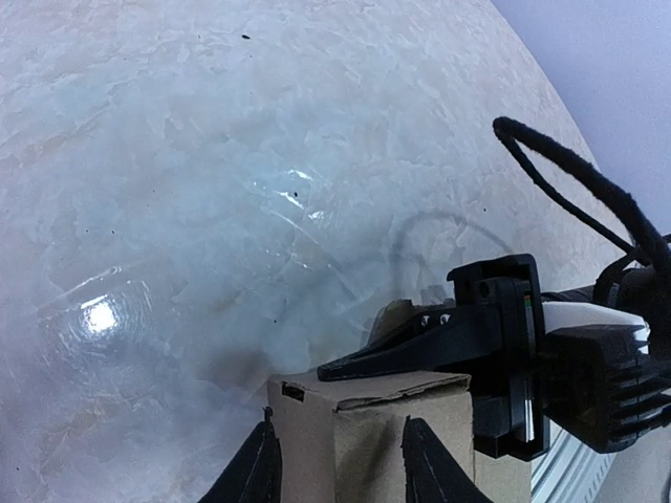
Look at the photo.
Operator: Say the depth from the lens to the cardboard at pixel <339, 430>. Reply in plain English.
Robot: Roughly 3.9 in from the viewpoint.
